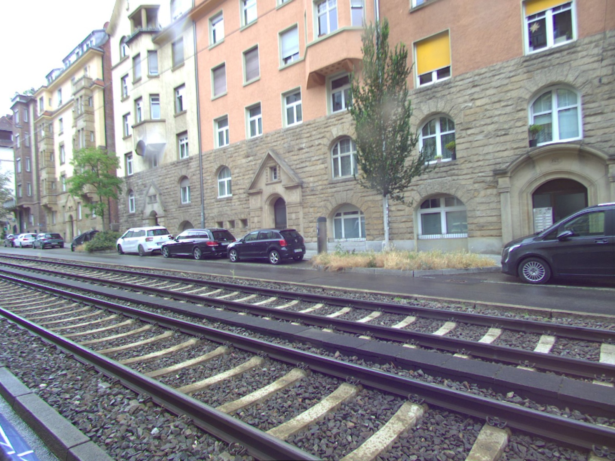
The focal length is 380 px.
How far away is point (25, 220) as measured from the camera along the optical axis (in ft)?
172

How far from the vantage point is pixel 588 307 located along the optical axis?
28.6ft

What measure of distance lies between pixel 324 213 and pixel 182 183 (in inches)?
531

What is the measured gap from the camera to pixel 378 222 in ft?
57.6

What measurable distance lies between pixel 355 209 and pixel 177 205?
15.1 metres

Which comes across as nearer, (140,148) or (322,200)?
(322,200)

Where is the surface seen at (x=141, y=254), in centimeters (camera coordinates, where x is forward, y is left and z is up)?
(2197, 961, -136)

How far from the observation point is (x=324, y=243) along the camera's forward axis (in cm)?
1671

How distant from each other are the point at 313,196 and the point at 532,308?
1213 cm

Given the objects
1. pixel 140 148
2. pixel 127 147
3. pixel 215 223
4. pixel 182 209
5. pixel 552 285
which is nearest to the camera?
pixel 552 285

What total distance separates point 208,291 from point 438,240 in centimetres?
1015

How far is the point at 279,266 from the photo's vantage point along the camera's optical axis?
606 inches

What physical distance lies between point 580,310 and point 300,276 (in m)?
7.09

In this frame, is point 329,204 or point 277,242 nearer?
point 277,242

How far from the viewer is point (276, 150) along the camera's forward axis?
21.5 meters

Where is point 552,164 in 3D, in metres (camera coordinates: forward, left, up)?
(13.27, -8.33, 2.19)

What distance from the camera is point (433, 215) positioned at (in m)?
16.6

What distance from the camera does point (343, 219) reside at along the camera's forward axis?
19.4 metres

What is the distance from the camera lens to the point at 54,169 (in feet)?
146

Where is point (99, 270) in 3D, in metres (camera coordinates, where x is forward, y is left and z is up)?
(14.92, 8.21, -1.52)

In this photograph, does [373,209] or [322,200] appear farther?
[322,200]

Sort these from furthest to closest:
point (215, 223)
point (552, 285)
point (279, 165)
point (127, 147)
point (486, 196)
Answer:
point (127, 147) > point (215, 223) > point (279, 165) > point (486, 196) > point (552, 285)

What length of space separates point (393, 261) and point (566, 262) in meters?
4.57
